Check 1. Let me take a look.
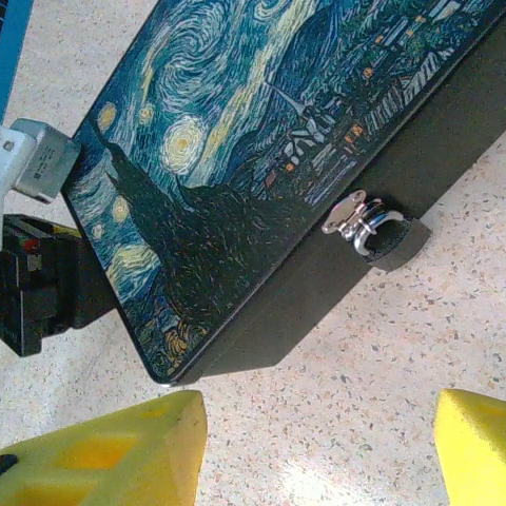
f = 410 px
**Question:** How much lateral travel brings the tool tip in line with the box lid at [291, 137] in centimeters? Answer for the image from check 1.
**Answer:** 1.1 left

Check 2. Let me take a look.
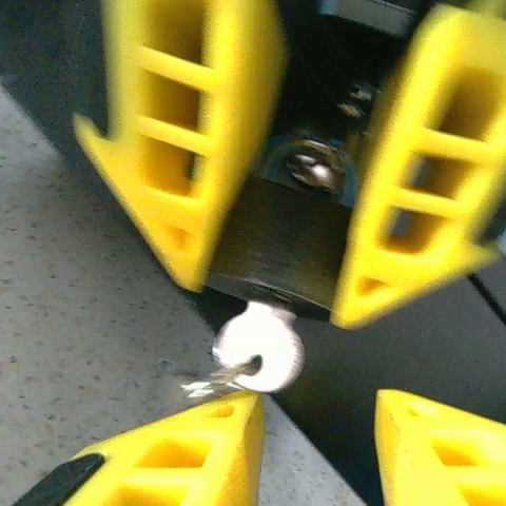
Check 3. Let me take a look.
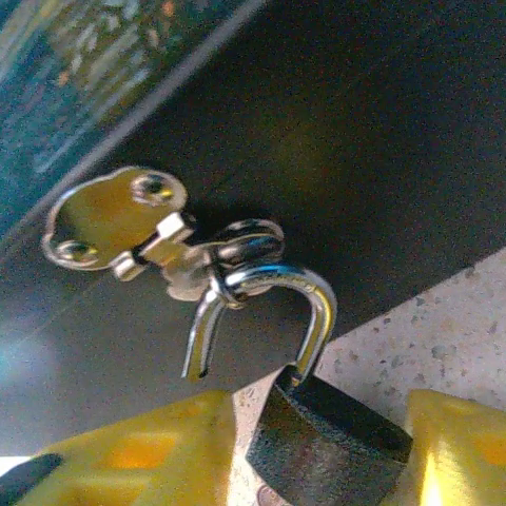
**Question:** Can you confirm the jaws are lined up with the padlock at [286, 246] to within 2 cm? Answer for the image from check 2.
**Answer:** No.

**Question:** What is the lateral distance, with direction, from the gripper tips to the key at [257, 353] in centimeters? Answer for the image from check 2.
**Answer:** 1.3 left

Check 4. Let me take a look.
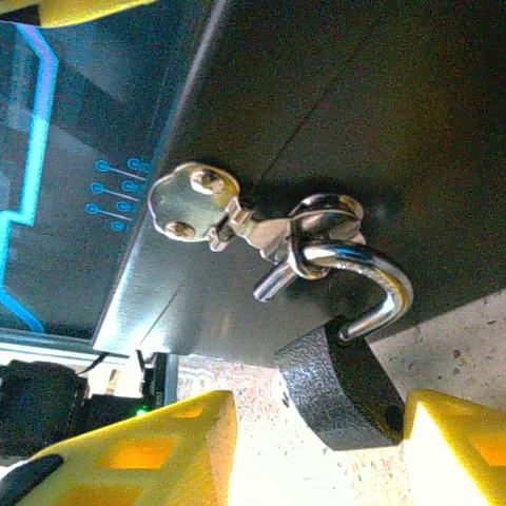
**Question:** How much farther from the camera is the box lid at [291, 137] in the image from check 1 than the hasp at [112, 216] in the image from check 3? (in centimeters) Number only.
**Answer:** 11.9

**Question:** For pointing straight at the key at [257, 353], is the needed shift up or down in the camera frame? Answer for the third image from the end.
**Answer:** up

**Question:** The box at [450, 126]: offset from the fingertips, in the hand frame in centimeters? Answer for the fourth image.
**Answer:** 2.0 right, then 6.2 up, then 0.2 back

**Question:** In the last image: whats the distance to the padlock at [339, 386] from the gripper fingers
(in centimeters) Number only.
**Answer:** 0.7

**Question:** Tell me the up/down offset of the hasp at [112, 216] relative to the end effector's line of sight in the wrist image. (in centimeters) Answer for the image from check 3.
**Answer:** 5.2 up

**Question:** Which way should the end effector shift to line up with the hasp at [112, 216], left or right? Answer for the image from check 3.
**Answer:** left

